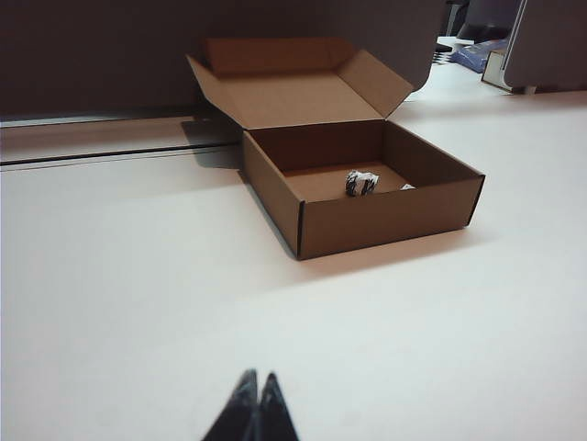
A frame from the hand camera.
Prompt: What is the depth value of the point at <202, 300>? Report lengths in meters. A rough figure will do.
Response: It's about 0.34 m away.

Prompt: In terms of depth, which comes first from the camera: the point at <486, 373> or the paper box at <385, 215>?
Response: It looks like the point at <486, 373> is nearer.

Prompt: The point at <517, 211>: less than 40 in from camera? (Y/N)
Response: Y

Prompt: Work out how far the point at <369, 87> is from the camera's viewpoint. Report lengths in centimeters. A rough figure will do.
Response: The point at <369, 87> sits about 63 cm away.

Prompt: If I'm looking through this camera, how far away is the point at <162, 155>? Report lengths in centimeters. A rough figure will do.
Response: It's 57 cm away.

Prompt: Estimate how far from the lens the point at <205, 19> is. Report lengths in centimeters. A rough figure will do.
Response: Depth: 64 cm.

